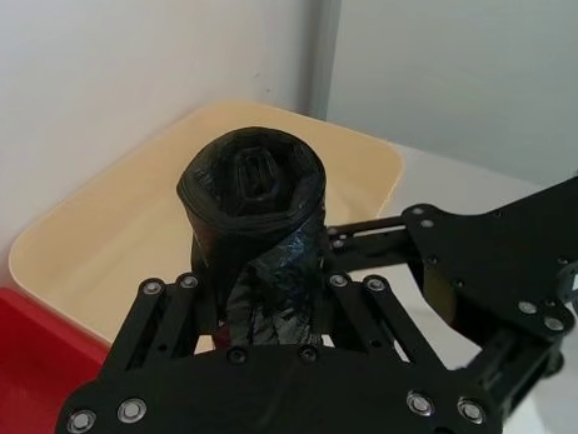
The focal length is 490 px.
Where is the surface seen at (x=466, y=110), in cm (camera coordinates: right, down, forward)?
(31.2, -18.9, 89.6)

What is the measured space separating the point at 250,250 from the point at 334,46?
0.83m

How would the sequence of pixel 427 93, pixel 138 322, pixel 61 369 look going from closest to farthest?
1. pixel 138 322
2. pixel 61 369
3. pixel 427 93

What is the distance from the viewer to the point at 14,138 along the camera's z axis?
1.213 feet

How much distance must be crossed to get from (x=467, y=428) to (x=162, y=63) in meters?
0.49

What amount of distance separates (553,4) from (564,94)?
0.15 m

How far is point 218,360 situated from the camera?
0.410ft

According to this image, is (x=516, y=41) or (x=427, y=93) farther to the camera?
(x=427, y=93)

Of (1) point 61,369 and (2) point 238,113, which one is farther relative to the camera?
(2) point 238,113

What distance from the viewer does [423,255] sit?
0.21m

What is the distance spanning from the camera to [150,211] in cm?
56.2

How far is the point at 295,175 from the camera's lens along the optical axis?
0.515 feet

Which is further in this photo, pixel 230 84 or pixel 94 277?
pixel 230 84

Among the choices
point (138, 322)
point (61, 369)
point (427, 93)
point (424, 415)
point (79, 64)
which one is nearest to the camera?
point (424, 415)

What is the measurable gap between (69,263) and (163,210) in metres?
0.14

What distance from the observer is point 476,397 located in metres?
0.12

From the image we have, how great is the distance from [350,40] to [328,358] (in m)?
0.85

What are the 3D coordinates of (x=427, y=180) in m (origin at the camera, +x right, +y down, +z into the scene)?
(0.194, -0.052, 0.715)

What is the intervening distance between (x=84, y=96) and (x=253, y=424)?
1.287 feet

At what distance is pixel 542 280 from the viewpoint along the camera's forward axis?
187mm

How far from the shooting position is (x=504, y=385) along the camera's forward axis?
0.17 metres

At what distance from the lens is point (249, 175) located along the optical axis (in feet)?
0.51

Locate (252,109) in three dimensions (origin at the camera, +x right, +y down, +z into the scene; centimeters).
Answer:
(-4.8, -14.0, 63.4)
